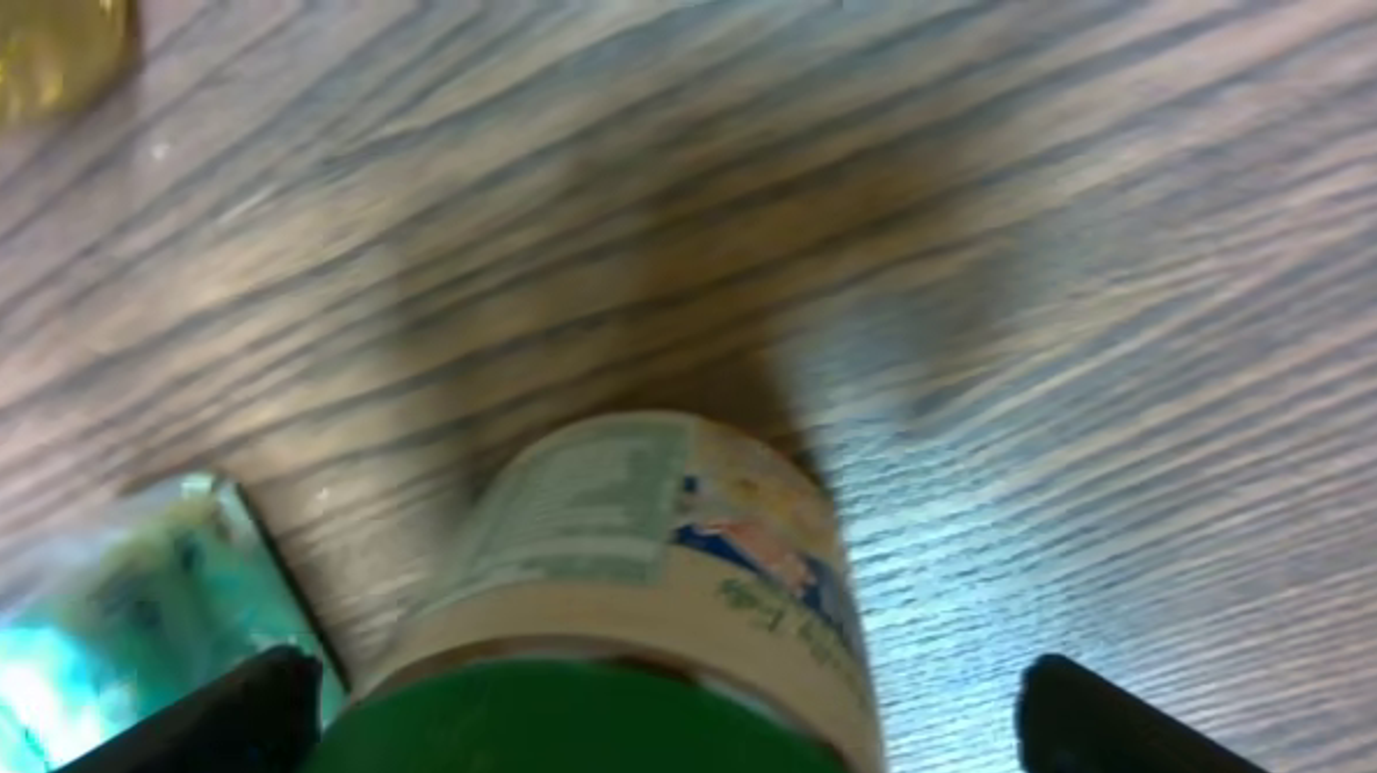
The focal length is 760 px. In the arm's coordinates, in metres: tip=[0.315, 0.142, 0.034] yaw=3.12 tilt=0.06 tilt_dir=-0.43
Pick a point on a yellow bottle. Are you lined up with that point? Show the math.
Yellow bottle: at (40, 49)
Where the gripper would land: (700, 519)
Offset right in the image ≈ -0.097 m
Offset up in the image ≈ 0.075 m
Image right, in the arm's axes = (cos(yaw), sin(yaw)) = (cos(3.12), sin(3.12)) = (-1.000, 0.022)
Image up, in the arm's axes = (-sin(yaw), cos(yaw)) = (-0.022, -1.000)
Move = offset right · image right + offset up · image up = -0.097 · (-1.000, 0.022) + 0.075 · (-0.022, -1.000) = (0.095, -0.077) m
Goal = tip + move = (0.315, 0.142) + (0.095, -0.077) = (0.410, 0.065) m
Length of the move = √(0.095² + (-0.077)²) = 0.122 m
Lined up (within 0.02 m)? 0.122 ≥ 0.02, so no
